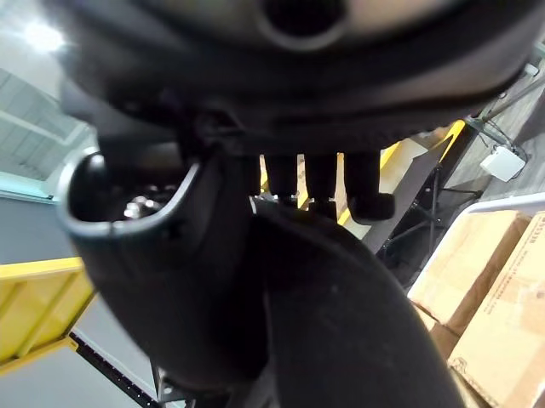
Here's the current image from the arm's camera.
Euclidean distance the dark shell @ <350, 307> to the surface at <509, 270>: 43.4 cm
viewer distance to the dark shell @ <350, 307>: 5.8 cm
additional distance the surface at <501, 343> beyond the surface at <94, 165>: 24.4 cm
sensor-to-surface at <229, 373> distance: 7.2 cm
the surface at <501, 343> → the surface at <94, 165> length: 43.2 cm
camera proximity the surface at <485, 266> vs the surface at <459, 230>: the surface at <485, 266>
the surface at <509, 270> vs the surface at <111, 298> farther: the surface at <509, 270>
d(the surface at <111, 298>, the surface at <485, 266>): 49.6 cm
